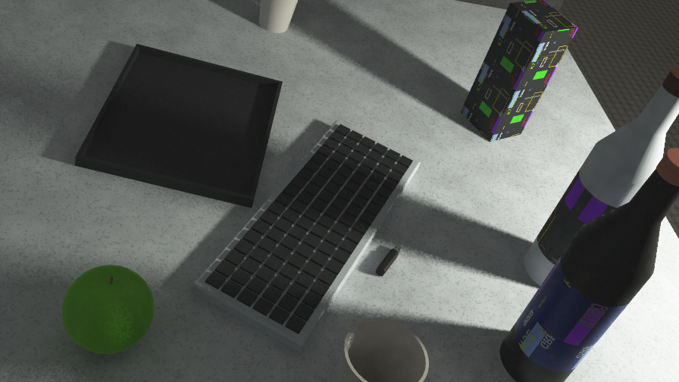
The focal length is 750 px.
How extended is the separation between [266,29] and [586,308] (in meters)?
0.687

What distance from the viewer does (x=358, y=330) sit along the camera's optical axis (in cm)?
69.2

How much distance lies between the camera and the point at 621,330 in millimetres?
890

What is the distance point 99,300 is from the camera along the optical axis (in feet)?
2.135

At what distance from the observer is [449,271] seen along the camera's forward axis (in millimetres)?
888

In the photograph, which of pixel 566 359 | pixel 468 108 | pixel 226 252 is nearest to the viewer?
pixel 566 359

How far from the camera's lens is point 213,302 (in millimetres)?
764

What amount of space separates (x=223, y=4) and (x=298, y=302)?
60.1cm

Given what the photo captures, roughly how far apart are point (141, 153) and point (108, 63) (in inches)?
7.35

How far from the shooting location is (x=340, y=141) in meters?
0.988

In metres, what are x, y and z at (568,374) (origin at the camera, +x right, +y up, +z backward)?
(0.240, -0.192, -0.780)

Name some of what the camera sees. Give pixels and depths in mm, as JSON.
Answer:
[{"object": "bottle", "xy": [607, 177], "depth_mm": 794}, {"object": "plug", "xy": [388, 260], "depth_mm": 859}, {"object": "keyboard", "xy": [308, 236], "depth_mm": 847}]

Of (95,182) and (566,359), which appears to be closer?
(566,359)

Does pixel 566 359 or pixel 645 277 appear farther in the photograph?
pixel 566 359

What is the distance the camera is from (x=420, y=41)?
1268 millimetres

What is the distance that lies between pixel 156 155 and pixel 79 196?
0.110 metres

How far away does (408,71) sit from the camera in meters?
1.188

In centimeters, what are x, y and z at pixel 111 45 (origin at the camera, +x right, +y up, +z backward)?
(-31.8, 20.2, -103.9)
